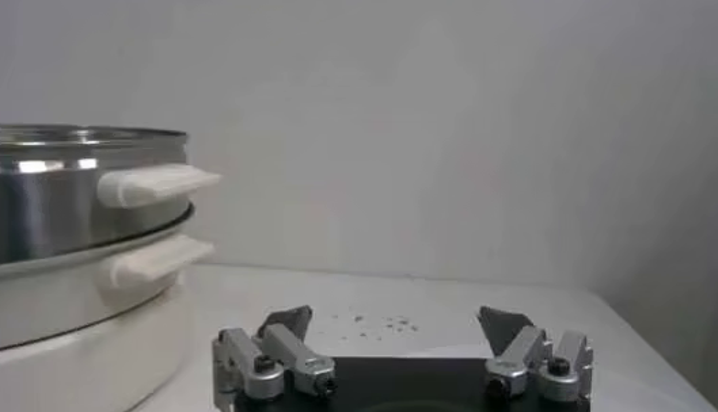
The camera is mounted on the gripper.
Could you check which is nearer to the camera, the spot at (253, 210) or the spot at (92, 152)? Reply in plain English.
Answer: That would be the spot at (92, 152).
Let me know whether the spot at (601, 95) is farther from the camera than 100 cm. Reply YES or NO.
Answer: NO
Estimate the distance from the camera to the spot at (158, 290). Measure in centimetres. Roughly is fine. Reply in plain English.
Answer: I'd estimate 38 cm.
does the spot at (348, 163) sit closer to the lens than the spot at (230, 312) does
Reply YES or NO.
Answer: NO
What distance is the spot at (614, 111) from the camera at? Measure in centimetres. Roughly is fine. Reply in plain English.
Answer: The spot at (614, 111) sits about 57 cm away.
dist the spot at (92, 152) to the spot at (348, 163)? Measure in centimetres. Roughly is fine. Reply in plain English.
Answer: The distance is about 39 cm.
